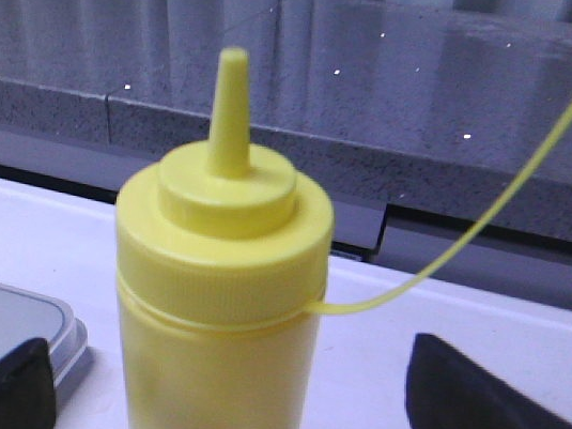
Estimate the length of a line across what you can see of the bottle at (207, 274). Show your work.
True size ≈ 5.7 cm
Edges: (117, 274), (326, 274)
Apparent size = 326 - 117 = 209 px
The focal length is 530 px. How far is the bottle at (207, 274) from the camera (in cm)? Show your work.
Depth = focal length × true size / apparent size = 530 × 5.7 / 209 = 14.5 cm
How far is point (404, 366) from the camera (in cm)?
32.1
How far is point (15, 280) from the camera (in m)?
0.370
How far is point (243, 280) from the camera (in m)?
0.124
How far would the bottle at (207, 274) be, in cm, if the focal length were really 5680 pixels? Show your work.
Depth = focal length × true size / apparent size = 5680 × 5.7 / 209 = 154.9 cm
